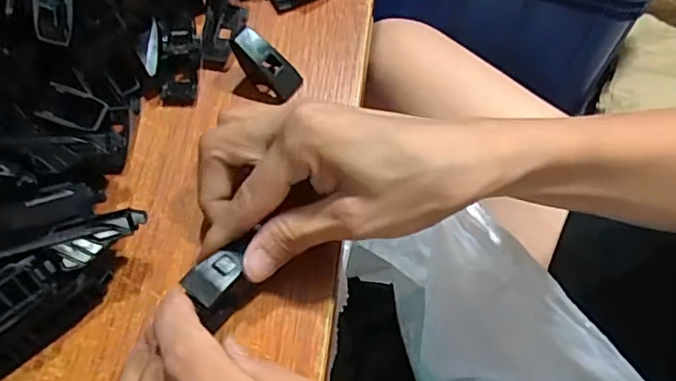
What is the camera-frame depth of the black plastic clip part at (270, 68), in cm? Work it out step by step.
Opposite edges: (234, 36), (293, 95)
Actual size across the view ≈ 4.4 cm
Size in the image = √((293 − 234)² + (95 − 36)²) = 83 px
Focal length ≈ 580 px
Depth = focal length × actual size ÷ size in the image = 580 × 4.4 ÷ 83 = 30.7 cm
